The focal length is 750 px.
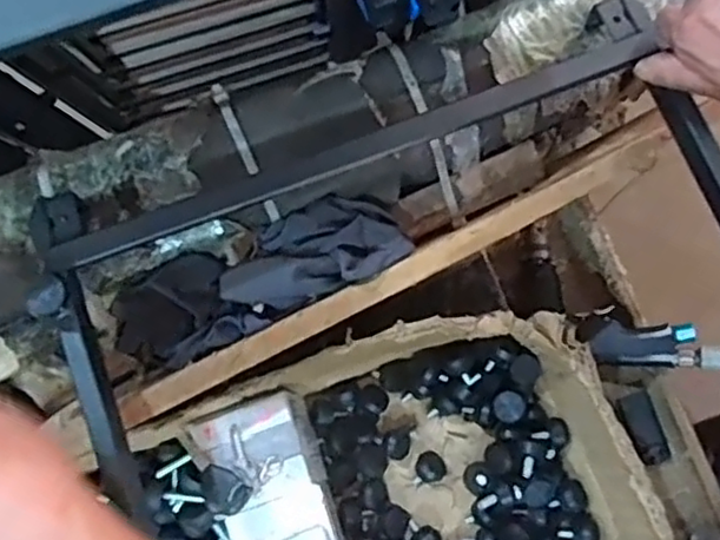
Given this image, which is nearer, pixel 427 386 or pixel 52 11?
pixel 52 11

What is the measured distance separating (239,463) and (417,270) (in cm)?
20.9

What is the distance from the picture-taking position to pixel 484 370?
67.8 centimetres

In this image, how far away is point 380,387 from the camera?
71.2 centimetres

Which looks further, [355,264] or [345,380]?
[345,380]

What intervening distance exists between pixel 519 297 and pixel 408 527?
0.808 feet

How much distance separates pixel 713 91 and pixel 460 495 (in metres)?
0.411

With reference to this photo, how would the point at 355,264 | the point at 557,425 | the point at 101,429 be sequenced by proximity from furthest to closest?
the point at 557,425, the point at 355,264, the point at 101,429

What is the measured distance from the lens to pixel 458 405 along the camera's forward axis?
688 millimetres

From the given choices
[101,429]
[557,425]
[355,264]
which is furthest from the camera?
[557,425]

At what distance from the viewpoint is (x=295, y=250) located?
0.576 meters

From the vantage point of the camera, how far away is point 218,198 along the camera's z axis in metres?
0.547

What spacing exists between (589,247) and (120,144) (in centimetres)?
47.6

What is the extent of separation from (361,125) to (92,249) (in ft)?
0.715

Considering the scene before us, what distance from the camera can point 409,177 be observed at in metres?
0.606

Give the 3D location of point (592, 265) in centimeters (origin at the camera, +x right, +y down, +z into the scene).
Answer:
(24.6, -0.4, 78.5)

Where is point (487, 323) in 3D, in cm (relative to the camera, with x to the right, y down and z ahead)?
(10.2, 4.3, 59.8)

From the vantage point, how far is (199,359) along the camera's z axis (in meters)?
0.582

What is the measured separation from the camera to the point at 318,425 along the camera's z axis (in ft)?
2.322

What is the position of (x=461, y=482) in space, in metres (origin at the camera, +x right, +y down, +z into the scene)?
(0.094, 0.197, 0.691)

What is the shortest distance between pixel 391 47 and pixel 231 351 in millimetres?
272

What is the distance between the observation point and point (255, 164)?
1.921ft

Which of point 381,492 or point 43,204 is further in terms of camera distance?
point 381,492
